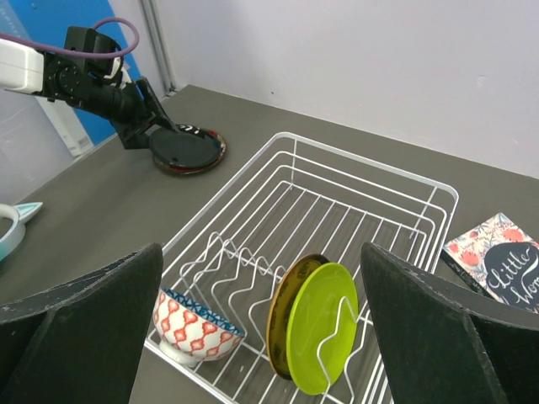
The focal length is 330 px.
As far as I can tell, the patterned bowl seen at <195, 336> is 343 millimetres from the camera.
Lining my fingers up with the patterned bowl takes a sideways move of 73 millimetres left.
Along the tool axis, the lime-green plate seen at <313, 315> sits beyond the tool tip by 64 millimetres.
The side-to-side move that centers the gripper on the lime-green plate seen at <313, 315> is 54 millimetres right.
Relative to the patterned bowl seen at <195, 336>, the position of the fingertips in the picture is higher.
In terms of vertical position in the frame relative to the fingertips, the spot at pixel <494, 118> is further up.
